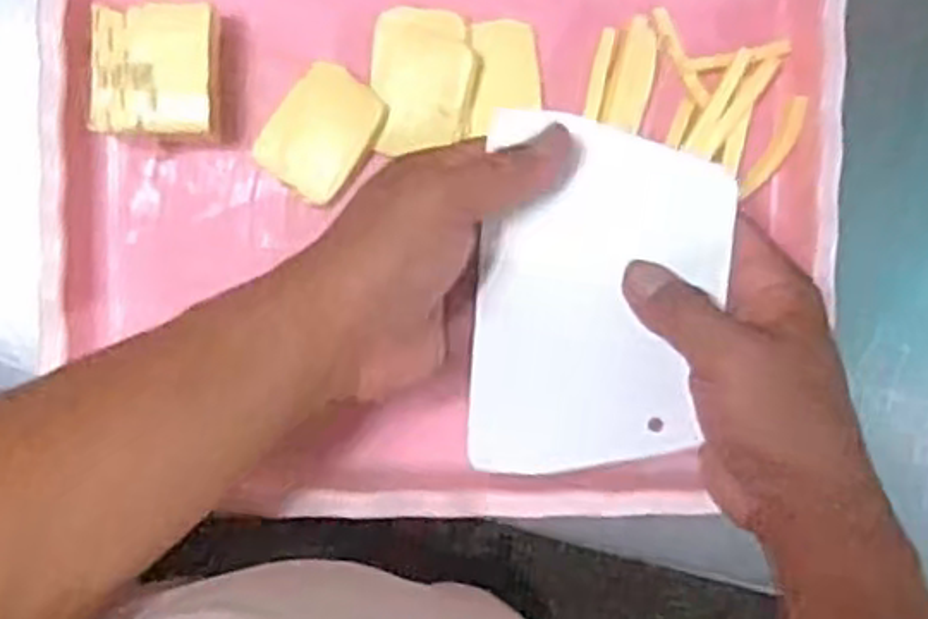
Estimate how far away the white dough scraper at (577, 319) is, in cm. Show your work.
Endpoints: (577, 116), (577, 474)
Actual size ≈ 15.0 cm
Size in pixels = 474 - 116 = 358 px
Focal length ≈ 1100 px
Depth = focal length × actual size / size in pixels = 1100 × 15.0 / 358 = 46.1 cm
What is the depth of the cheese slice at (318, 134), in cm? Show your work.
Endpoints: (361, 81), (282, 186)
Actual size ≈ 6.2 cm
Size in pixels = √((361 - 282)² + (186 - 81)²) = 131 px
Depth = focal length × actual size / size in pixels = 1100 × 6.2 / 131 = 52.1 cm
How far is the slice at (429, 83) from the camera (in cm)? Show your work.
Endpoints: (417, 7), (417, 152)
Actual size ≈ 6.9 cm
Size in pixels = 152 - 7 = 145 px
Depth = focal length × actual size / size in pixels = 1100 × 6.9 / 145 = 52.3 cm
